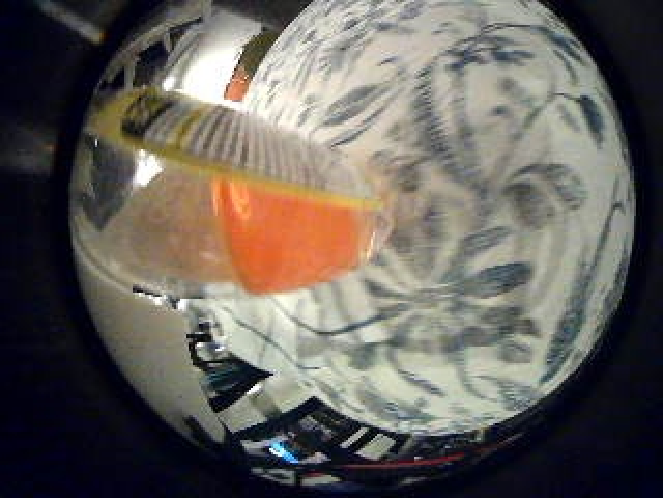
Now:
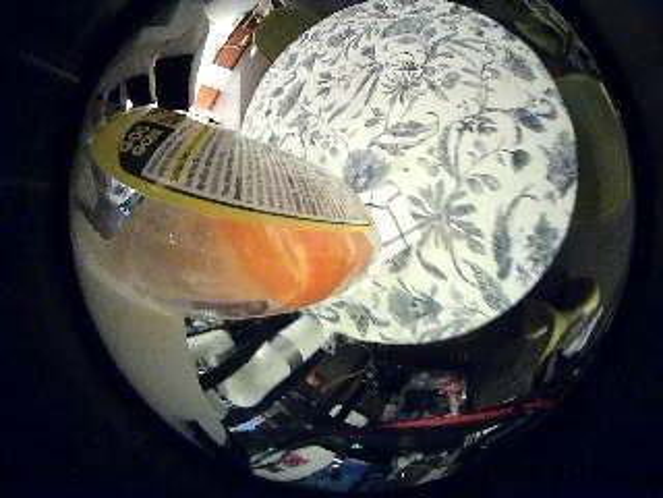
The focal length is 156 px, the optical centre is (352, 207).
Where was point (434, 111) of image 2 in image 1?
[394, 55]
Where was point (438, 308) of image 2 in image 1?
[429, 417]
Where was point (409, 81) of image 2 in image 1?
[352, 39]
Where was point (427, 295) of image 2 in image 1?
[412, 406]
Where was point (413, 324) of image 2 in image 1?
[394, 422]
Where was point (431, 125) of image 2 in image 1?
[394, 79]
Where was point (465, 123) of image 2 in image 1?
[464, 55]
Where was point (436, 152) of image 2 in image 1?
[412, 130]
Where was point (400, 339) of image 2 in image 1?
[381, 427]
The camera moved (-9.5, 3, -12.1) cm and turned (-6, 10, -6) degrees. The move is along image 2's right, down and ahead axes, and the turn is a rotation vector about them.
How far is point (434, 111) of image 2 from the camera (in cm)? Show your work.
Match in image 1: (394, 55)
Lens distortion: too large to triangulate
Estimated depth: about 19.7 cm
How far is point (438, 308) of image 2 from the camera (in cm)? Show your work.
Match in image 1: (429, 417)
Lens distortion: too large to triangulate
Estimated depth: about 19.7 cm
